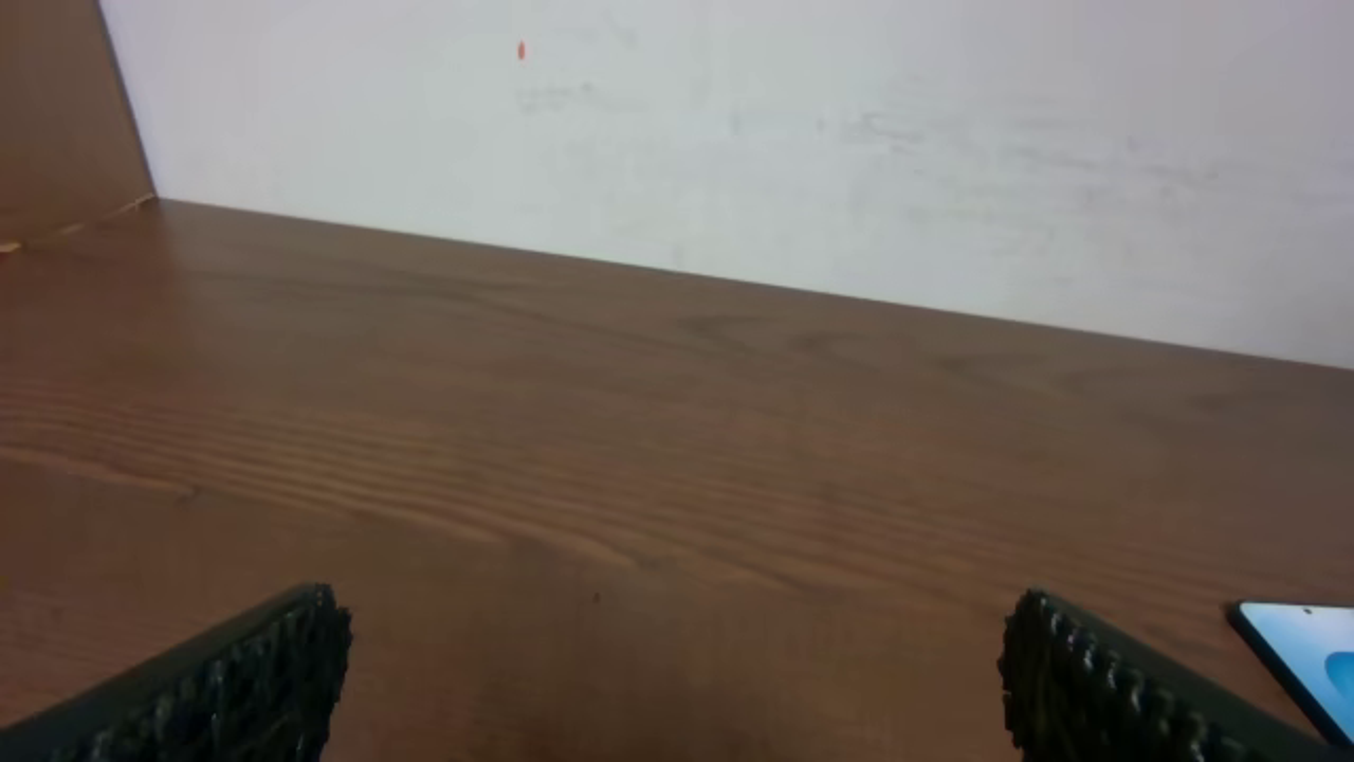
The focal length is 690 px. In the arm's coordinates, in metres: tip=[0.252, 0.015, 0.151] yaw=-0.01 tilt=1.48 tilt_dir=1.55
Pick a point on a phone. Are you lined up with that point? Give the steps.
Phone: at (1300, 636)
Where the gripper would land if it went straight down: below the picture
Error right in the picture ≈ 0.302 m
Error up in the picture ≈ 0.143 m
Picture right, in the arm's axes = (cos(yaw), sin(yaw)) = (cos(-0.01), sin(-0.01)) = (1.000, -0.010)
Picture up, in the arm's axes = (-sin(yaw), cos(yaw)) = (0.010, 1.000)
Move = error right * picture right + error up * picture up = 0.302 * (1.000, -0.010) + 0.143 * (0.010, 1.000) = (0.303, 0.140) m
Target = tip + move = (0.252, 0.015) + (0.303, 0.140) = (0.555, 0.155) m
Length of the move = sqrt(0.303^2 + 0.140^2) = 0.334 m
Lined up (within 0.02 m)? 0.334 >= 0.02, so no
